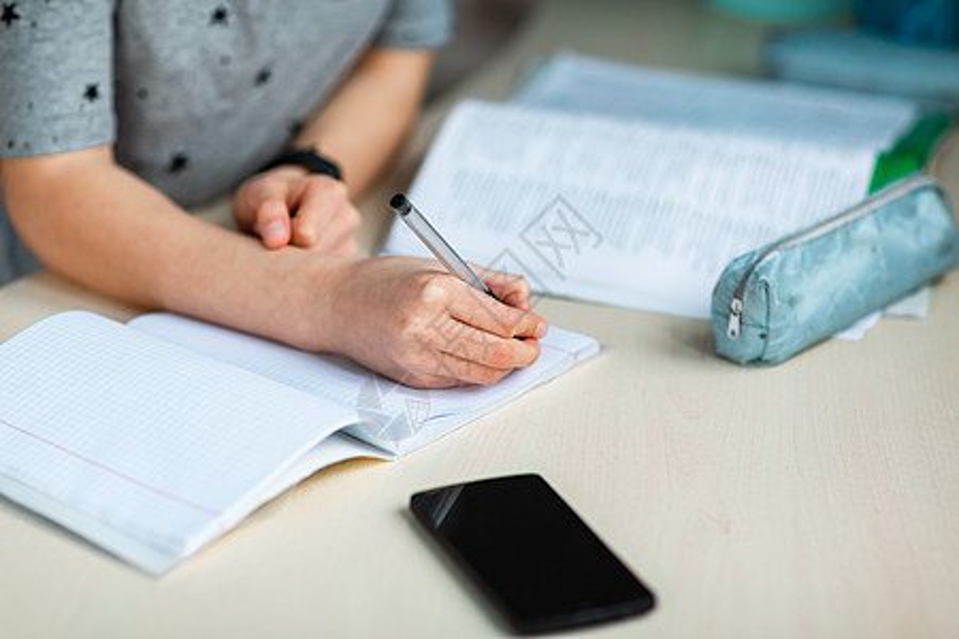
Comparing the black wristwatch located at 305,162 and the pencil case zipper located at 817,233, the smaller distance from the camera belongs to the pencil case zipper.
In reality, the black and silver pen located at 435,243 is 9 millimetres wide.
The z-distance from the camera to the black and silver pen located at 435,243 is 749 millimetres.
